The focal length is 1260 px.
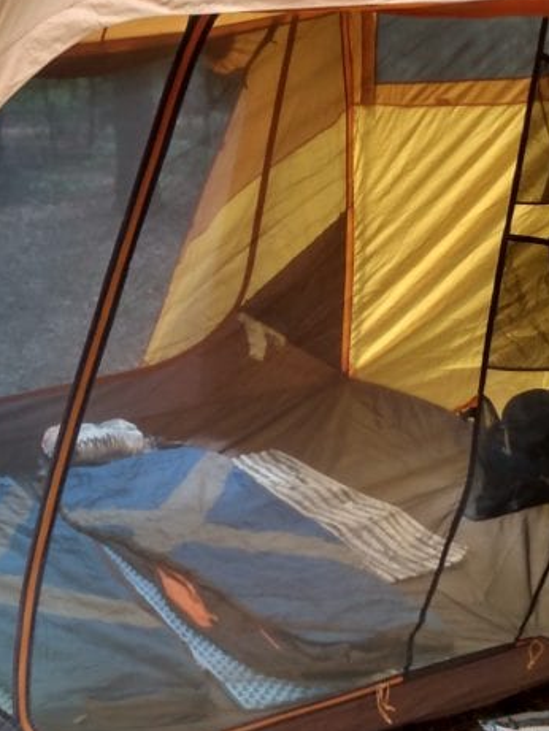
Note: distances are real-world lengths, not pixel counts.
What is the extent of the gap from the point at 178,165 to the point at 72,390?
1.89 feet

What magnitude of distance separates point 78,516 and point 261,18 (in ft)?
4.45

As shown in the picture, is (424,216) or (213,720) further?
(424,216)

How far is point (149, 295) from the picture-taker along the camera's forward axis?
293 centimetres

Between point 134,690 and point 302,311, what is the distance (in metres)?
1.54

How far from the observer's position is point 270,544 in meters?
3.12

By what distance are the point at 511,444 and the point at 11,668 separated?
1.23 metres

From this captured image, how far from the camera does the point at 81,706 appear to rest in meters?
2.56

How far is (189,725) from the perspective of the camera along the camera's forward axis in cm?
269

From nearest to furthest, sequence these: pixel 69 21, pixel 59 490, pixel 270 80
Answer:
pixel 69 21 < pixel 59 490 < pixel 270 80

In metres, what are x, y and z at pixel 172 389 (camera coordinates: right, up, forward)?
(-0.27, -0.06, 3.25)

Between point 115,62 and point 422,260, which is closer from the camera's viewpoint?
point 115,62

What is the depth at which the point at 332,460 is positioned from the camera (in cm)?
348

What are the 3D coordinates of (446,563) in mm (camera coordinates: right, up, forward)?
(417, -484, 3080)

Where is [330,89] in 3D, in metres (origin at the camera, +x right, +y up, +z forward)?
(0.17, 0.85, 3.91)

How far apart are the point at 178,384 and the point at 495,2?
147 cm

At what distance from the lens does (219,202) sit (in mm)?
3257

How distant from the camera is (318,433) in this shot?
358 cm

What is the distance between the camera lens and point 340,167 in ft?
13.0

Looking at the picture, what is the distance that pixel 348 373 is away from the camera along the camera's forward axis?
3.92 m

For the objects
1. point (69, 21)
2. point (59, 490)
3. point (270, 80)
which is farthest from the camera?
point (270, 80)

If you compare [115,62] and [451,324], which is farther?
[451,324]

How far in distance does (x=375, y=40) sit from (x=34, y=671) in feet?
7.26
